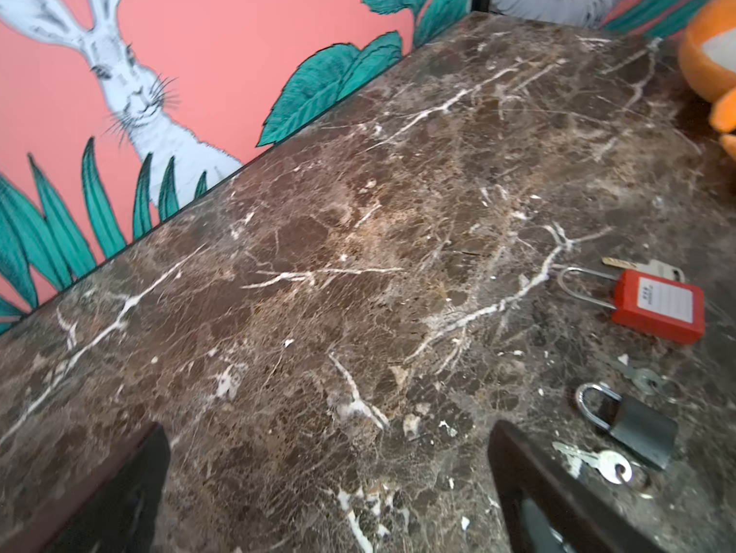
> Could the gripper sweep through the whole left half of the photo and hit the small black-bodied padlock near (641, 428)?
no
> A scanner reads this picture one horizontal line at a time, beginning with the top line. Which of the red padlock near (658, 305) or the small black-bodied padlock near (641, 428) does it reach first?
the red padlock
> Using top-left origin pixel coordinates, which of the red padlock near (658, 305) or the small black-bodied padlock near (641, 428) has the maximum vertical coordinate?
the small black-bodied padlock
